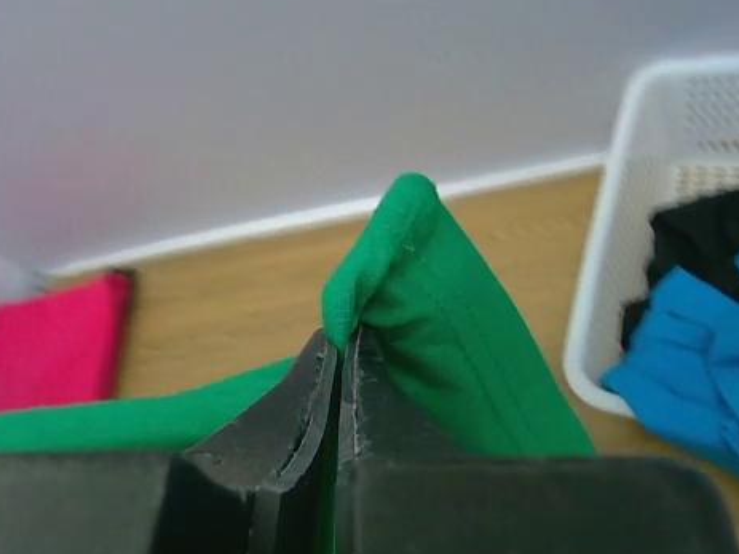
How far apart, point to point, are the folded magenta-red t-shirt located at (48, 345) and the white lattice basket located at (620, 208) (m)? Tell me briefly. -> Around 0.701 m, point to point.
Is the spot at pixel (198, 262) set back farther from the camera than the white lattice basket located at (620, 208)? -> Yep
Order the spot at pixel (115, 138) and the spot at pixel (27, 337) by distance to the camera: which is closest? Tell me briefly. -> The spot at pixel (115, 138), it seems.
